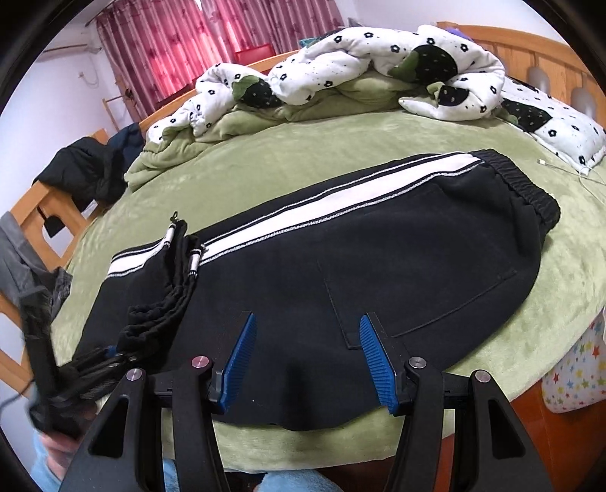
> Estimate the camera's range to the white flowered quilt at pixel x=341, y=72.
18.9 inches from the camera.
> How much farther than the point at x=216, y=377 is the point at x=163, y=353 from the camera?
The gap is 5.4 inches.
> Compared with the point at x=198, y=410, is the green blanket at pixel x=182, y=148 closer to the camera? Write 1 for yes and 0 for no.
0
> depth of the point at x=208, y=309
Looks like 9.3 inches.
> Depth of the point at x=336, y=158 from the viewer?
The depth is 16.2 inches.
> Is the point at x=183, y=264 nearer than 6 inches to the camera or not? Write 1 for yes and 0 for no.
0
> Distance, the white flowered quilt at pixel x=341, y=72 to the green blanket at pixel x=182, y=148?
I get 23.9 inches.
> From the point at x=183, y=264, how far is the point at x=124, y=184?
Approximately 40.6 inches.
